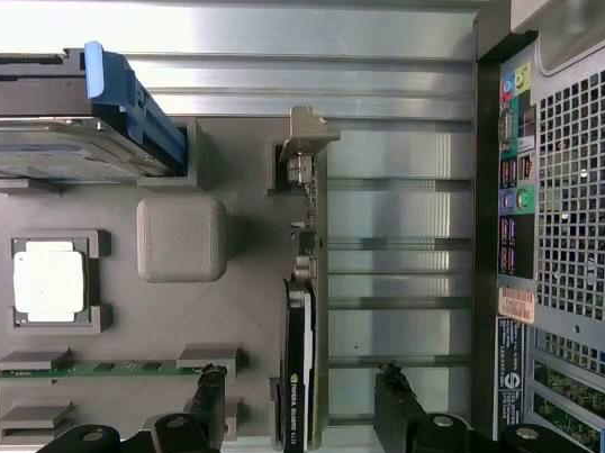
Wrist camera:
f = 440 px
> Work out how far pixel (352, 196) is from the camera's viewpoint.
Around 29.7 cm
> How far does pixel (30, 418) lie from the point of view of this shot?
Around 25.3 cm
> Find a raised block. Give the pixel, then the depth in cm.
(181, 239), 14.5 cm
